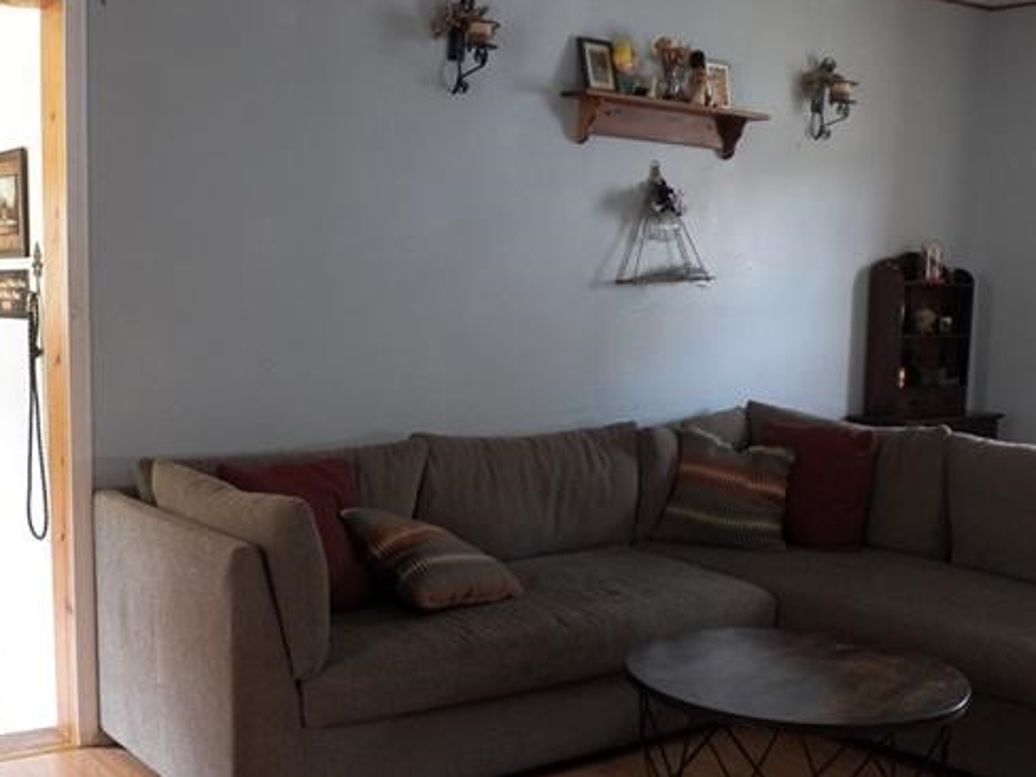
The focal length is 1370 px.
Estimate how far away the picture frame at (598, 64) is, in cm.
460.0
